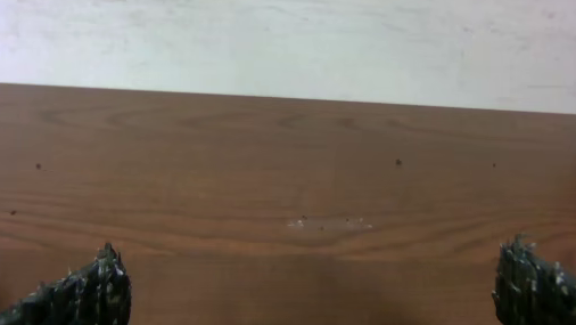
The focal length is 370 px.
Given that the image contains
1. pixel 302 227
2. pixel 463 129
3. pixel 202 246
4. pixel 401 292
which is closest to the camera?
pixel 401 292

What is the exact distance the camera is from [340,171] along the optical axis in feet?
1.436

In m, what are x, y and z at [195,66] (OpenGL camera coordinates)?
(-0.146, 0.151, -0.588)

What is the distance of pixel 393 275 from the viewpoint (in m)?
0.310

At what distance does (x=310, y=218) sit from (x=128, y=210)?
178mm

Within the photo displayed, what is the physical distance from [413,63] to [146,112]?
42.0 centimetres

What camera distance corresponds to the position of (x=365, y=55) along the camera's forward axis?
0.575 meters

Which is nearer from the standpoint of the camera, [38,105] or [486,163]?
[486,163]

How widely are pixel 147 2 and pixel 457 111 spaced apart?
20.18 inches

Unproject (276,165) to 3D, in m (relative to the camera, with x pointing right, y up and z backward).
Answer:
(-0.014, -0.004, -0.445)

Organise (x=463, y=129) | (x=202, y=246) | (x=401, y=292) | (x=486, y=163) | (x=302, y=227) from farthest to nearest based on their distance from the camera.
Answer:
(x=463, y=129) → (x=486, y=163) → (x=302, y=227) → (x=202, y=246) → (x=401, y=292)

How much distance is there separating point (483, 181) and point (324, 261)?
237mm

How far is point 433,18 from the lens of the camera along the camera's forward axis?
0.544m

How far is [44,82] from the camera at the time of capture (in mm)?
605

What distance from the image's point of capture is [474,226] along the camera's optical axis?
365 mm

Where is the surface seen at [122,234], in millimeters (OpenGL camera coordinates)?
(-149, -65, -341)

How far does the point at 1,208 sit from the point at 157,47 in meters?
0.313

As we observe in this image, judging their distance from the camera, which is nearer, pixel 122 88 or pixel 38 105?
pixel 38 105

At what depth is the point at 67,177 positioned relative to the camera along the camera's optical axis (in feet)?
1.346

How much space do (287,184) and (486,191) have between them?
0.752ft

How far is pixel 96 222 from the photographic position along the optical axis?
35.2 centimetres

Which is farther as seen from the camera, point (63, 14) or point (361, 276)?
point (63, 14)

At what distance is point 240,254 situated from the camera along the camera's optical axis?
324mm
